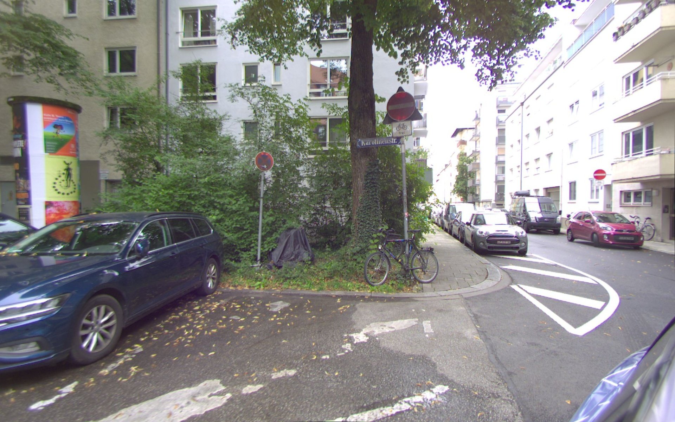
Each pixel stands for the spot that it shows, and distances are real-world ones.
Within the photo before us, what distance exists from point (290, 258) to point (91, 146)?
51.5 ft

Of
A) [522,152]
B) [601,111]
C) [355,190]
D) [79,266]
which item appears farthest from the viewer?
[522,152]

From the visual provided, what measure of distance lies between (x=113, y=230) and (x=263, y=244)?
3309 mm

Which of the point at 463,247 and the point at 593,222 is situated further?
the point at 593,222

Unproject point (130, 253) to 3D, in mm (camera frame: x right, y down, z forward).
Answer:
(-2425, 539, 4191)

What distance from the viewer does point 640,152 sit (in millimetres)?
17629

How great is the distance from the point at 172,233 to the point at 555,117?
3277 cm

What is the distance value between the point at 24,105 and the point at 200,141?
13.5ft

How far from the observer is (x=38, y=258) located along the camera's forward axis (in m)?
3.72

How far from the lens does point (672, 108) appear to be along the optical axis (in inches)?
594

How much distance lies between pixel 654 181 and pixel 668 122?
2.58 meters

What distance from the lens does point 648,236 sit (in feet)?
53.2

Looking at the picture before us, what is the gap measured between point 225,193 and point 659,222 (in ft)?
62.1

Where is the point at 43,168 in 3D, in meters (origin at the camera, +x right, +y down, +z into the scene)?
(-7.32, -0.94, 8.81)

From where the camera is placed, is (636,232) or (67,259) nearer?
(67,259)

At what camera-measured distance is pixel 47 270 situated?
3273 mm

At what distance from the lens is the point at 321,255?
837cm

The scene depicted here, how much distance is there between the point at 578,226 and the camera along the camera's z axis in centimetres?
1627

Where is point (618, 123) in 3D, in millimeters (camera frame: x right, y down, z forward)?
(15664, -4429, 19156)

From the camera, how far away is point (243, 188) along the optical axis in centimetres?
850

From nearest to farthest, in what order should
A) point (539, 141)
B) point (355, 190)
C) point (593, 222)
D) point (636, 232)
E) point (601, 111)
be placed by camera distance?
point (355, 190) < point (636, 232) < point (593, 222) < point (601, 111) < point (539, 141)

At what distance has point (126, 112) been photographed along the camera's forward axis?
27.8ft

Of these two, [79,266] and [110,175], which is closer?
[79,266]
